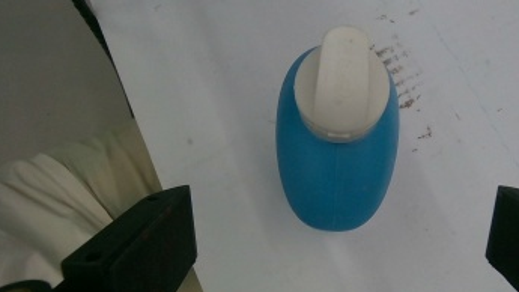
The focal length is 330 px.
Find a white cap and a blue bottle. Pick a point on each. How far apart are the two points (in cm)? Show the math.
White cap: pixel (342, 80), depth ≈ 10.3 cm
Blue bottle: pixel (337, 113), depth ≈ 10.7 cm
Offset in the image plane ≈ 1.0 cm
Depth offset = 10.7 - 10.3 = 0.4 cm
Distance = sqrt(offset in the image plane^2 + depth offset^2) = sqrt(1.0^2 + 0.4^2) = 1.1 cm
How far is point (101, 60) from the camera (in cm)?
105.1
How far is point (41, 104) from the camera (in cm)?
103.5
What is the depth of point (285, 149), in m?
0.135
